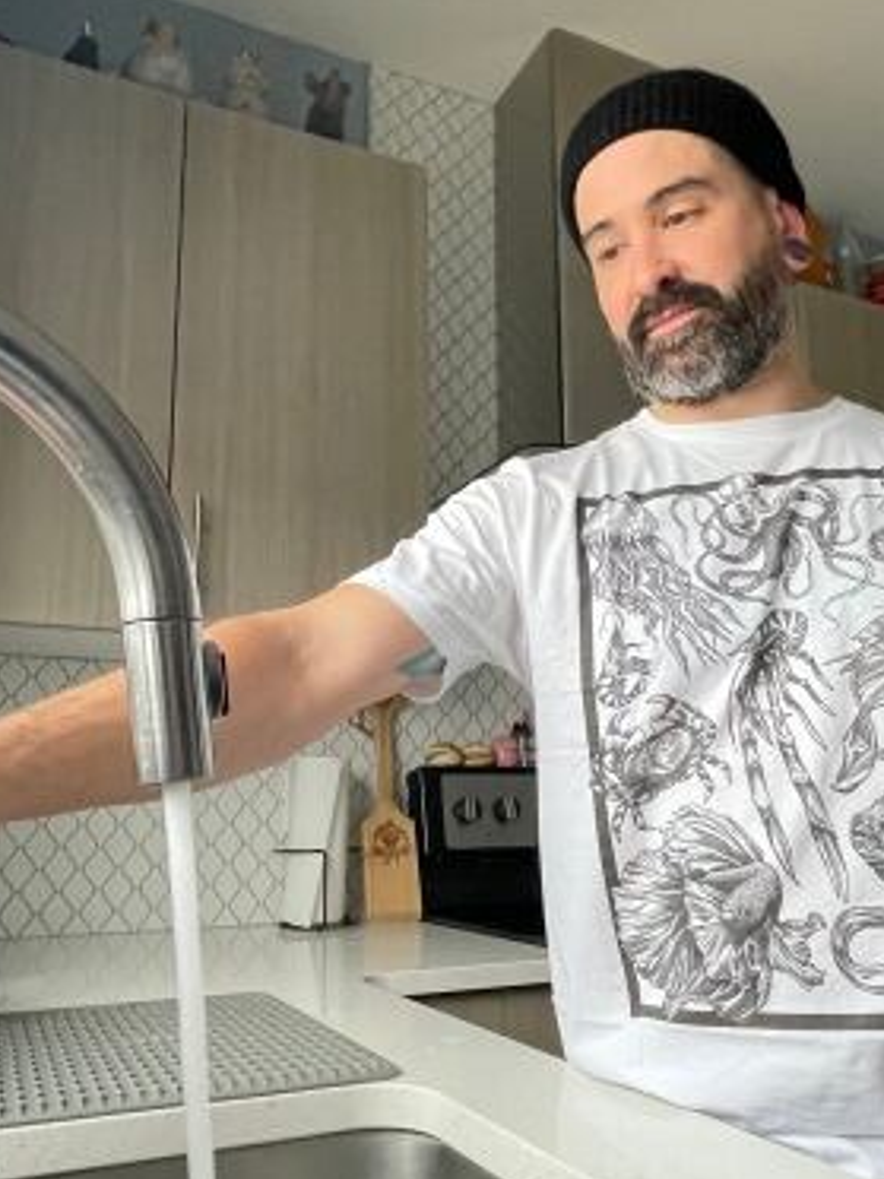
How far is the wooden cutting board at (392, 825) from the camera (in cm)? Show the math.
Edges: (382, 703), (393, 923)
Actual span ≈ 38.5 cm
Apparent span = √((393 − 382)² + (923 − 703)²) = 220 px
Focal length ≈ 1120 px
Depth = focal length × actual span / apparent span = 1120 × 38.5 / 220 = 196.0 cm
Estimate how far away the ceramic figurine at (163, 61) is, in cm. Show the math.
Edges: (160, 19), (160, 89)
Actual span ≈ 12.2 cm
Apparent span = 89 − 19 = 70 px
Depth = focal length × actual span / apparent span = 1120 × 12.2 / 70 = 195.2 cm
